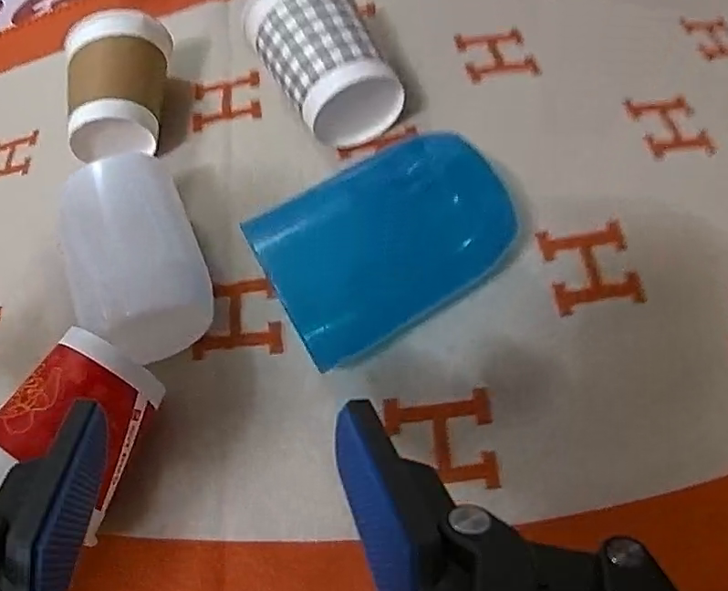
Question: Compute the norm of the vector from the point at (568,483) to the point at (625,170). Answer in centimetres. Tell me briefly.
Answer: About 16.1 centimetres apart.

Question: Of the point at (568,483) and the point at (625,170), which has the smaller depth? Tell me briefly.
Answer: That would be the point at (568,483).

Question: Camera-to-point at (286,452) range in centimetres? Tell me briefly.
Answer: About 23.3 centimetres from the camera.

Question: Need the farther of the point at (390,283) and the point at (456,5) from the camera. Tell me briefly.
Answer: It would be the point at (456,5).

Question: Under 40 centimetres from the camera, the point at (446,291)?
Answer: Yes.

Question: From this vantage point, how far off is the point at (22,323) in centimetres? Tell me briefly.
Answer: About 27.6 centimetres from the camera.

